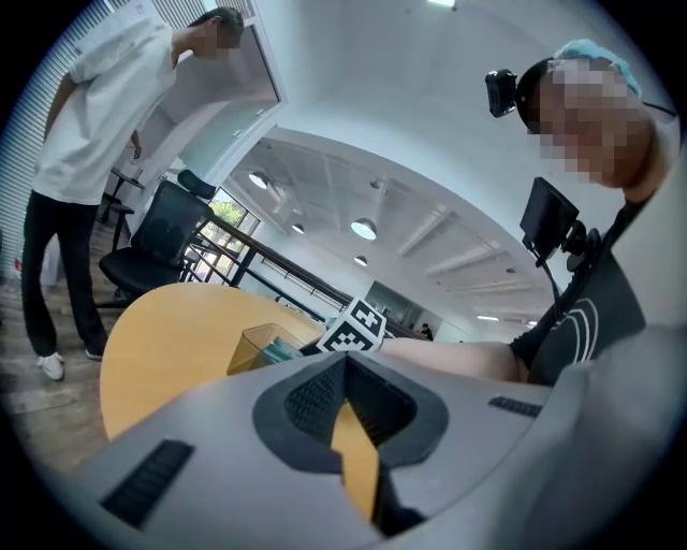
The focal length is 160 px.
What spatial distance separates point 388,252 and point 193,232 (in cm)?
533.3

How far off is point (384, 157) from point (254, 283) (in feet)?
17.729

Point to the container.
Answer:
(259,341)

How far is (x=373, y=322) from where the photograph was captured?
0.223 metres

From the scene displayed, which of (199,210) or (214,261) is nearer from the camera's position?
(199,210)

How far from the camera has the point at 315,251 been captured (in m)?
5.785

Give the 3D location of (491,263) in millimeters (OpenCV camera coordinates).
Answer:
(3365, -228, 2946)

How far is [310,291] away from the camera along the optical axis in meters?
5.540

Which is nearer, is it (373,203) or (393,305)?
(373,203)

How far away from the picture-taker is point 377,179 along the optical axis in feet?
7.709

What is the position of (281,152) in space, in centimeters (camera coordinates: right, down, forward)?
(-138.2, -274.0, 302.0)

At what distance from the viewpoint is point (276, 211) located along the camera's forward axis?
3.620 m

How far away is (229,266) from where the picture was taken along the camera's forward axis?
193.13 inches

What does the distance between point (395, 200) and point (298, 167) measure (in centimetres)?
237.7

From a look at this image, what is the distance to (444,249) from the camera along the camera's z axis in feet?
12.404

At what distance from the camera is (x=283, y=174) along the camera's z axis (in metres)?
3.773

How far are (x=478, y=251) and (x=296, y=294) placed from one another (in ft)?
17.975

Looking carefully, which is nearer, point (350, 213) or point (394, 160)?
point (394, 160)
